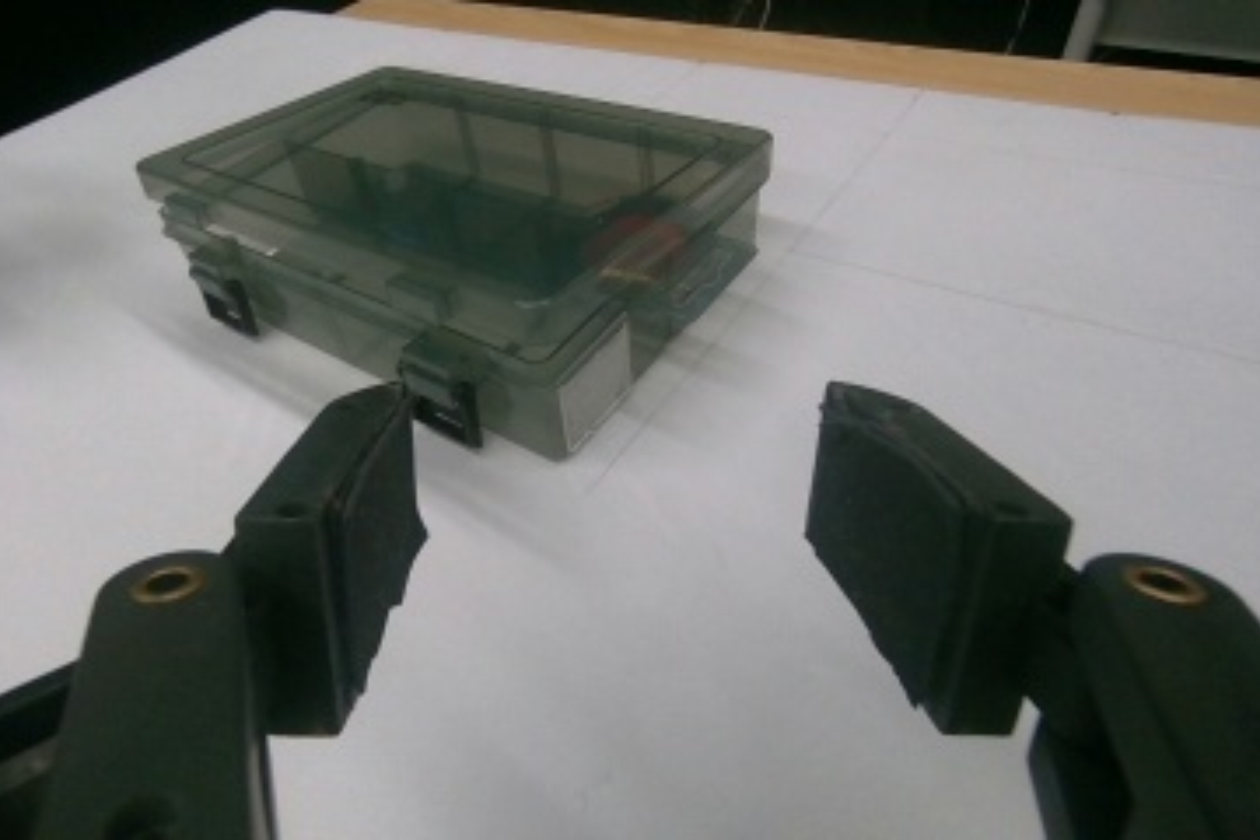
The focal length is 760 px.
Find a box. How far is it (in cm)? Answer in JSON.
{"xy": [481, 232], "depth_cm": 27.8}
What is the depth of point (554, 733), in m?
0.172
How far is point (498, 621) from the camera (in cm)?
19.5
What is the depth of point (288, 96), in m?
0.479
